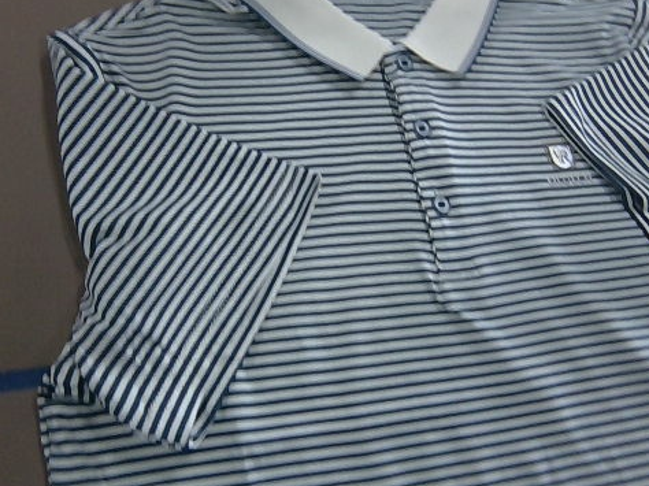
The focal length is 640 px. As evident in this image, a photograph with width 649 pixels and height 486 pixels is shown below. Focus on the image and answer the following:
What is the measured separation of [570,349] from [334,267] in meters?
0.142

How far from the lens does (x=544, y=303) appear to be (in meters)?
0.372

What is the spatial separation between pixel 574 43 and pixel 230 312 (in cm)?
31.3

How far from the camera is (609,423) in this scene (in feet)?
1.169

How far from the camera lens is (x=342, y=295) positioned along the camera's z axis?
0.347 meters

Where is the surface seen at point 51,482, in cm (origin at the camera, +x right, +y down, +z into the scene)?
(-12.4, 10.9, 29.3)

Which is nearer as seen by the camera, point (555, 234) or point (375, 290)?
point (375, 290)

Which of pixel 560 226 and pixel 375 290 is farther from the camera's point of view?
pixel 560 226

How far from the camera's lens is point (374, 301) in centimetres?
35.0

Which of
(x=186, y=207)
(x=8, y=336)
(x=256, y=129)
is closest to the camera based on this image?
(x=8, y=336)

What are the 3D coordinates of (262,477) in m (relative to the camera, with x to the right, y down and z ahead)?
(-0.030, 0.112, 0.310)

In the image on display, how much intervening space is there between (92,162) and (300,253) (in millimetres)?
122

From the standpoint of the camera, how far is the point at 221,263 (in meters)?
0.333

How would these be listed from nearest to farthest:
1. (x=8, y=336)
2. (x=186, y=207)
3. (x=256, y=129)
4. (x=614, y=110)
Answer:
1. (x=8, y=336)
2. (x=186, y=207)
3. (x=256, y=129)
4. (x=614, y=110)

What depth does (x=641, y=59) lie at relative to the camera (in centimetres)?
45.5

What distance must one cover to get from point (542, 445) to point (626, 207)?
16.5 centimetres

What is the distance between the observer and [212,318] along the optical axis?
1.057 ft

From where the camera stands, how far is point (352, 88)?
393 mm

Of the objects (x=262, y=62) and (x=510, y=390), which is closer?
(x=510, y=390)

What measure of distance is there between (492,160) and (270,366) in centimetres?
19.0

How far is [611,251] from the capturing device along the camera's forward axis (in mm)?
396

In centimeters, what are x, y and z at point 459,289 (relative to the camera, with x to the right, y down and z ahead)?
(7.7, 2.6, 36.4)

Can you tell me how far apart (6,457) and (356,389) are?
167mm
